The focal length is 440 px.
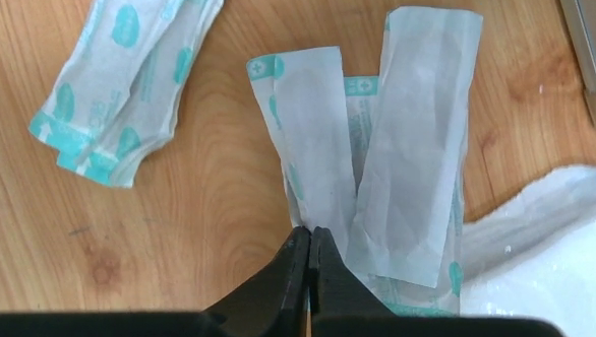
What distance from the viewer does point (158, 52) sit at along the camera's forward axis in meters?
0.14

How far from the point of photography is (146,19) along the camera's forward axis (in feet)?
0.44

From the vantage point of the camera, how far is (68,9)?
0.14 meters

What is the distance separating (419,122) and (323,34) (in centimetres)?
4.4

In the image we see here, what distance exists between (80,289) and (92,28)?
0.09 m

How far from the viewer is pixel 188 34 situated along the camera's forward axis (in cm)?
13.8

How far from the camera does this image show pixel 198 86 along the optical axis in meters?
0.15

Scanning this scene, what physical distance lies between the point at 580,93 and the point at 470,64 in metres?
0.05

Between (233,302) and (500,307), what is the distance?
0.332ft

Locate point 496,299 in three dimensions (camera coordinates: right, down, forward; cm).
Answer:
(6.7, 4.4, 14.1)

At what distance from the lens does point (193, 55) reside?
139 mm

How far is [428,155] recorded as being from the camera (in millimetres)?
137

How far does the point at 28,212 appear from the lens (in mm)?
148

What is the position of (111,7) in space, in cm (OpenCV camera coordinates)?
(-5.5, -4.8, 13.5)

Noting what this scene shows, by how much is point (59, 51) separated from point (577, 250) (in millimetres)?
183

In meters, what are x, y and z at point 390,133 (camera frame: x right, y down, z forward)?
(0.030, -0.011, 0.140)

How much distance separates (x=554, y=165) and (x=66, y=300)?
17.9cm

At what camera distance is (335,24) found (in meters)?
0.15
